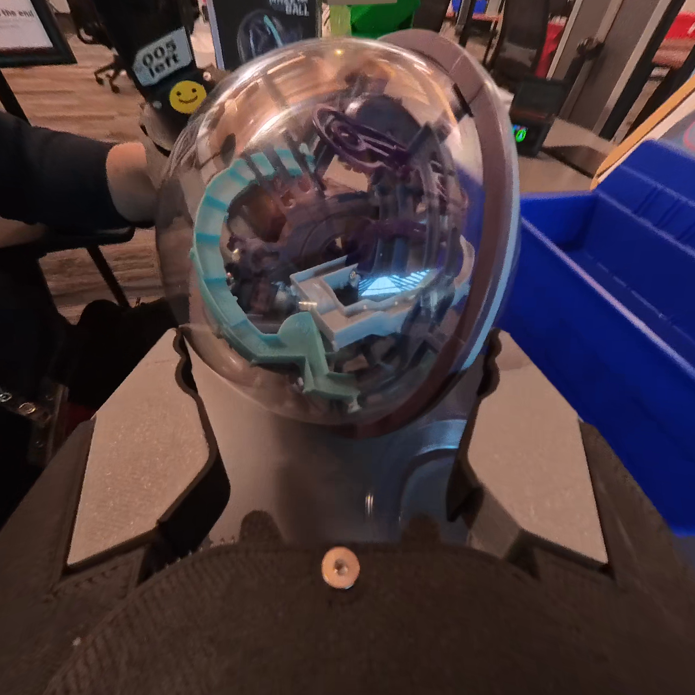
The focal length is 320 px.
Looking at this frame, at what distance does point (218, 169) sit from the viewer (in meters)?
0.104

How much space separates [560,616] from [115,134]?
3594mm

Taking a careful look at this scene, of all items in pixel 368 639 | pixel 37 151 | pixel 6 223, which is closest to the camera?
pixel 368 639

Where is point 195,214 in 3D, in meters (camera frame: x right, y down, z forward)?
(-0.051, -0.044, 0.105)

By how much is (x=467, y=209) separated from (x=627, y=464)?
0.140 m

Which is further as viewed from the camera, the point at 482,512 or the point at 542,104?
the point at 542,104

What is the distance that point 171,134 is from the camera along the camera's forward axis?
21.2 centimetres

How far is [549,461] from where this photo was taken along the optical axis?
0.073 metres

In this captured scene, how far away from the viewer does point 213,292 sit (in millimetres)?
103

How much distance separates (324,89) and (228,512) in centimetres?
18.8

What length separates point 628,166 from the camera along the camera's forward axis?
308 millimetres

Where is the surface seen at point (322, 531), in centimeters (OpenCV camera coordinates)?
(-1.3, 9.4, 16.1)

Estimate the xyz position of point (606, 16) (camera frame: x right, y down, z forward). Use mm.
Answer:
(537, -688, 681)

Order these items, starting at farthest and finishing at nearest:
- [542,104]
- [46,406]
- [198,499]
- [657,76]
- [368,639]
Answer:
1. [657,76]
2. [542,104]
3. [46,406]
4. [198,499]
5. [368,639]

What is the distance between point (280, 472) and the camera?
0.178 metres

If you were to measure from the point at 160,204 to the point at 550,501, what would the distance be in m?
0.150

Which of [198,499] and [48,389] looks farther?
[48,389]

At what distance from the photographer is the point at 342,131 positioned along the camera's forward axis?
101mm

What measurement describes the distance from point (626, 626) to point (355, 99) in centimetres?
13.7

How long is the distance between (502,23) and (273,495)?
342.2cm

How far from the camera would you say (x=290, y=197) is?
0.103 meters

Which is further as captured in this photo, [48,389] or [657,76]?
[657,76]

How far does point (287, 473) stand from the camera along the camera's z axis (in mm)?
178
